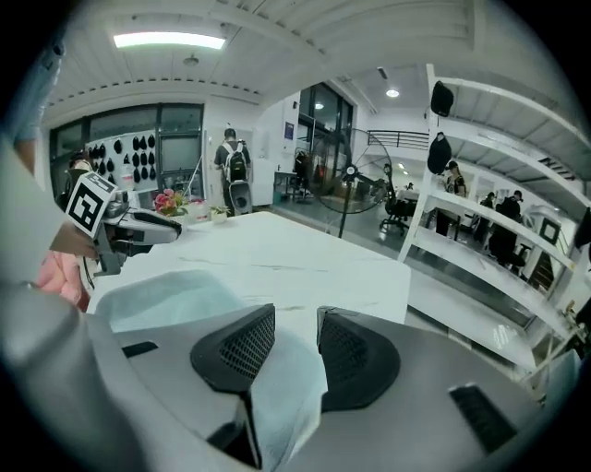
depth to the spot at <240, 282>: 25 cm
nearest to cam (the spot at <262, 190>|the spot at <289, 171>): the spot at <262, 190>
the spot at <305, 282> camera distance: 27 cm
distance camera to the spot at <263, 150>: 278 cm
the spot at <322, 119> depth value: 403 cm
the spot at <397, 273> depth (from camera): 31 cm
